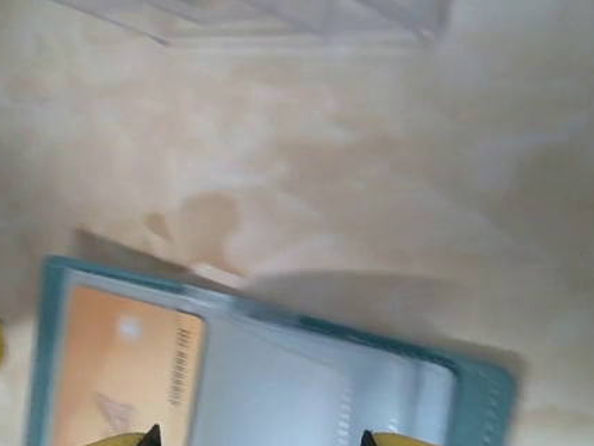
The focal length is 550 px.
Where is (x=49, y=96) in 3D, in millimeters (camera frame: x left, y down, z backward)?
(101, -52, -220)

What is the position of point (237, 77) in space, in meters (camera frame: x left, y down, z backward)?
(0.019, -0.046, -0.177)

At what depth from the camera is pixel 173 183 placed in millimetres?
187

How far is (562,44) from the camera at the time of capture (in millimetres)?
135

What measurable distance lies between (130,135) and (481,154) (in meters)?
0.121

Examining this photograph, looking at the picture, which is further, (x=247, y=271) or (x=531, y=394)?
(x=247, y=271)

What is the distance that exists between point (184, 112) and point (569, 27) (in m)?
0.114

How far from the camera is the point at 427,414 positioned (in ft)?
0.448

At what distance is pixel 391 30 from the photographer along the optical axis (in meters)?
0.154

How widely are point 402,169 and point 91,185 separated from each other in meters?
0.120

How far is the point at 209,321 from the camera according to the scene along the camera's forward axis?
16.7 cm

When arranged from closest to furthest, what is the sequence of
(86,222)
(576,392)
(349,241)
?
(576,392)
(349,241)
(86,222)

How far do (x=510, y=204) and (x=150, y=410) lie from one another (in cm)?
12.4

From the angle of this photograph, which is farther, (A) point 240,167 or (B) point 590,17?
(A) point 240,167

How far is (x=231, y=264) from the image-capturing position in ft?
0.571

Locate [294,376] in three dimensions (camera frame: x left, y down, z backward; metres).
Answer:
(0.001, 0.043, -0.152)

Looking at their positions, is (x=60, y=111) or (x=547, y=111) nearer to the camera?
(x=547, y=111)

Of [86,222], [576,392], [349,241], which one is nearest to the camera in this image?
[576,392]

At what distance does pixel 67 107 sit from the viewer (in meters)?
0.215

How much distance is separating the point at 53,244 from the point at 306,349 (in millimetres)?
121

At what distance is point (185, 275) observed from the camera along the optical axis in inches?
7.18

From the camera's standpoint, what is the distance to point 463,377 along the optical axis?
0.440 ft

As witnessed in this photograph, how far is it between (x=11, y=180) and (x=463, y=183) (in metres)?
0.186
